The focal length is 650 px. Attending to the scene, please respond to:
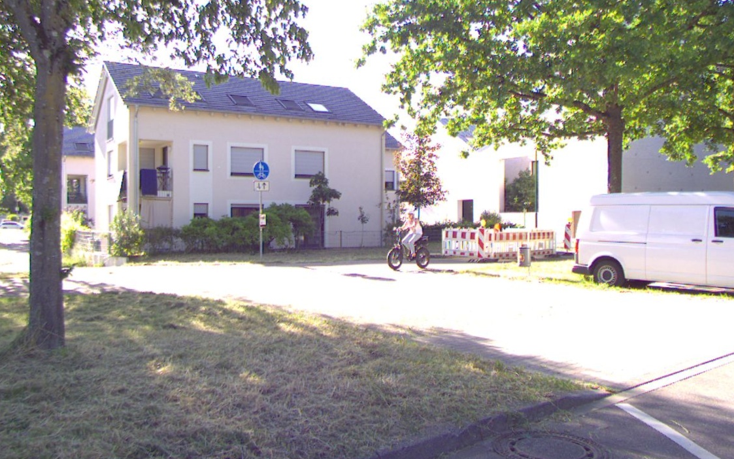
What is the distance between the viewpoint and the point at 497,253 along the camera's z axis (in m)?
23.7

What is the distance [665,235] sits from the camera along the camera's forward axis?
1411 cm

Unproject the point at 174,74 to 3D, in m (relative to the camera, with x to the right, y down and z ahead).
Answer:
(-4.61, -3.56, 15.14)

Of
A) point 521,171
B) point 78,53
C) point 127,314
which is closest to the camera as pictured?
point 78,53

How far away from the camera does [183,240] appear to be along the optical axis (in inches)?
1241

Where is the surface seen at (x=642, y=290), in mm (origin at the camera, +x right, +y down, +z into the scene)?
(5405, 1155, 13361)

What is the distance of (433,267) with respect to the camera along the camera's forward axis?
1867 cm

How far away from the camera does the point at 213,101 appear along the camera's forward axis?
1282 inches

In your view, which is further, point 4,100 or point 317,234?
point 317,234

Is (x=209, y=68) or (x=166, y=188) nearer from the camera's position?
(x=209, y=68)

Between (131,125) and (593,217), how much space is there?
22.5m

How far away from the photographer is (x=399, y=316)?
394 inches

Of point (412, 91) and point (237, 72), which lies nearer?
point (237, 72)

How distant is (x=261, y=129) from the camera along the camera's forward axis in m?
33.7

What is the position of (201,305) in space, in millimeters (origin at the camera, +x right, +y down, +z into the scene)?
(-2529, 1107, 9727)

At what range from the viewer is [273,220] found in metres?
30.5

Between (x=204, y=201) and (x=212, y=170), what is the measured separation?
1558mm

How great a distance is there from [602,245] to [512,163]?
4448 cm

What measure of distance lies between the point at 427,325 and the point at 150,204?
24515 millimetres

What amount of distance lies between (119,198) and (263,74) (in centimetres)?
2675

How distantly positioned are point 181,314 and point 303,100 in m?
29.0

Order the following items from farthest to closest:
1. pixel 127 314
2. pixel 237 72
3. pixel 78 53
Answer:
pixel 127 314, pixel 237 72, pixel 78 53

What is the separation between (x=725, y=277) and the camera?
13.3 m
